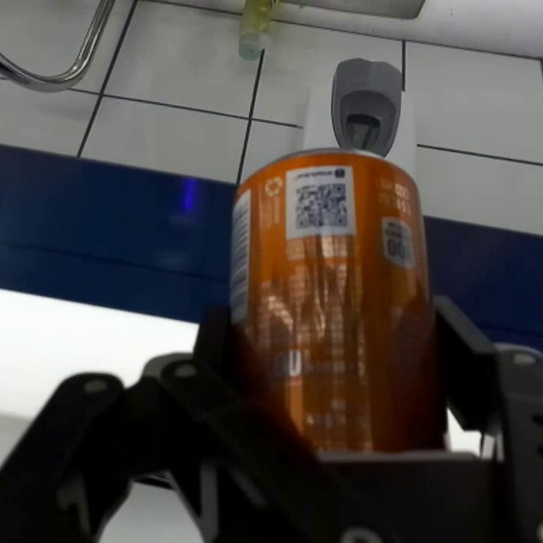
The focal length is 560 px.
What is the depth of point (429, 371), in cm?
13.5
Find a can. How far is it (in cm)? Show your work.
Position in the image: (331, 282)
Edges: (230, 300), (430, 300)
Size in pixels = 430 − 230 = 200 px
Real size ≈ 5.2 cm
Distance from the camera = focal length × real size / size in pixels = 560 × 5.2 / 200 = 14.6 cm
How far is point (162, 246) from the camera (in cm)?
24.5
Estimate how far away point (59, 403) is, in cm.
11.0
